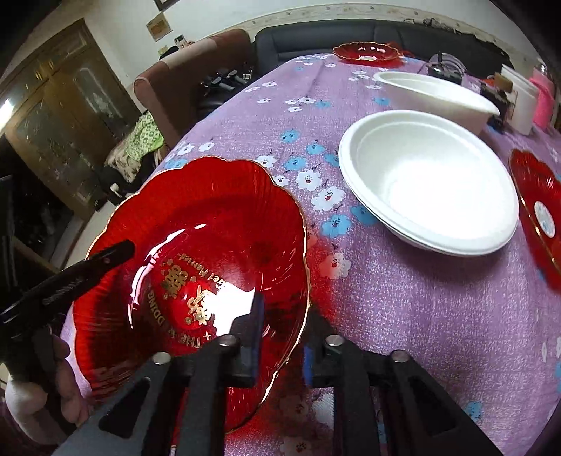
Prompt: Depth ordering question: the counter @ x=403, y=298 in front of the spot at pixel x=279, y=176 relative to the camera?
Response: Yes

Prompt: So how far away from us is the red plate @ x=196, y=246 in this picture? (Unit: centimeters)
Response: 17.7 centimeters

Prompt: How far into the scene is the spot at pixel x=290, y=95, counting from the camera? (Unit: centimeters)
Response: 28.7 centimeters

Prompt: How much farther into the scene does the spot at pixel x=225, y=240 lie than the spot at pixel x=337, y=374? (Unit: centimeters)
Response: 10.7 centimeters

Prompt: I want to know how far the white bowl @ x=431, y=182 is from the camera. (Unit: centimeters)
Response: 13.5 centimeters

